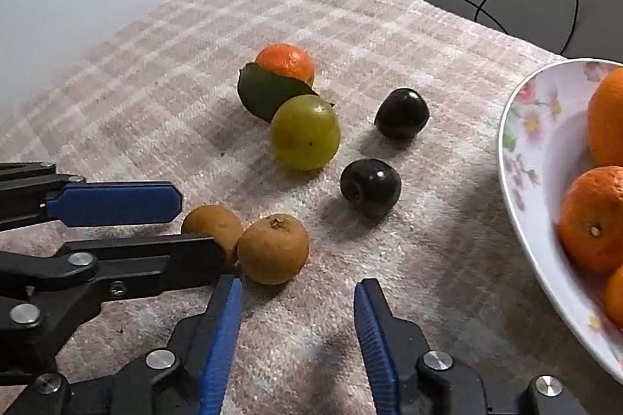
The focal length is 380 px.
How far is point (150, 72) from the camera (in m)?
0.269
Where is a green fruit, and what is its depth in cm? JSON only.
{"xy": [303, 125], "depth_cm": 16.5}
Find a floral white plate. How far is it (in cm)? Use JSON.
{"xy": [540, 134], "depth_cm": 14.3}
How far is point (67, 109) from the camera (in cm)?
26.2
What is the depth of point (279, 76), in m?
0.186
